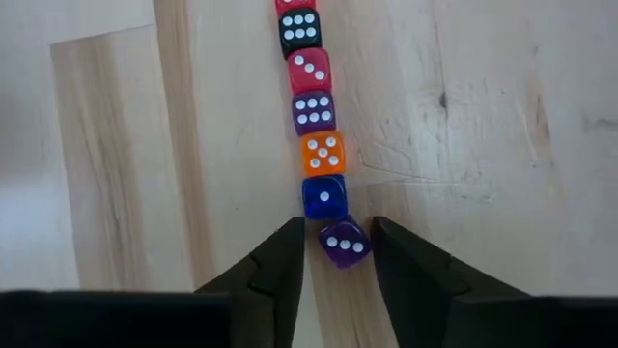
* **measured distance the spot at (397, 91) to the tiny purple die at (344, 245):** 6cm
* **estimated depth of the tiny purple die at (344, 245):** 10cm
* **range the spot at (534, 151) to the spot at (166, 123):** 13cm
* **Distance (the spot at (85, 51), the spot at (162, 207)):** 7cm
